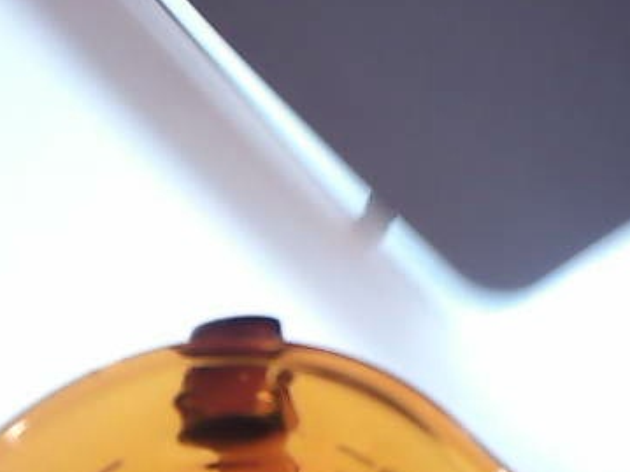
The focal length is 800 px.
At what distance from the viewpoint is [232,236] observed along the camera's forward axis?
1.451ft

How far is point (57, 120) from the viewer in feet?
1.345

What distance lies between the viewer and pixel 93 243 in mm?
377

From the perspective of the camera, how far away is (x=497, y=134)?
0.461 metres

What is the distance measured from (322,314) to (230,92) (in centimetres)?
16.7

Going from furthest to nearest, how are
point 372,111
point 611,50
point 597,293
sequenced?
1. point 597,293
2. point 372,111
3. point 611,50

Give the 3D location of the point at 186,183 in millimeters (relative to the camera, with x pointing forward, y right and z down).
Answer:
(444, -70, -29)

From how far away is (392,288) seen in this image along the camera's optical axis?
0.507 metres

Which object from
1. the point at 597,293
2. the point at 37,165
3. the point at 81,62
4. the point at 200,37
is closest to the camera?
the point at 37,165

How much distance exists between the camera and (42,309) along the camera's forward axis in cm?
33.8

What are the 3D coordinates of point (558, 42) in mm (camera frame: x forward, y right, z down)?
(426, 128, -101)

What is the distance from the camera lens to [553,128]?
0.447 metres

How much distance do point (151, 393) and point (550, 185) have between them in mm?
409

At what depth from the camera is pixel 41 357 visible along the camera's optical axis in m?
0.323

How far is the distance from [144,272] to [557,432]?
29.9 cm

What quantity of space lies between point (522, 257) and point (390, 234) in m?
0.094

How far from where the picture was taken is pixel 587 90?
0.431 m

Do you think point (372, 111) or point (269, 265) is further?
point (372, 111)

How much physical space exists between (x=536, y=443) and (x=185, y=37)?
34.3 cm

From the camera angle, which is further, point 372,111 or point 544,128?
point 372,111

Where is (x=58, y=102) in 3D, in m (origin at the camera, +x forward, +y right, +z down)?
(0.419, -0.131, -0.068)

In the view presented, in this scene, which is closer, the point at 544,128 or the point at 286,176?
the point at 544,128

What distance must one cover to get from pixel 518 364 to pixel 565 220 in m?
0.124
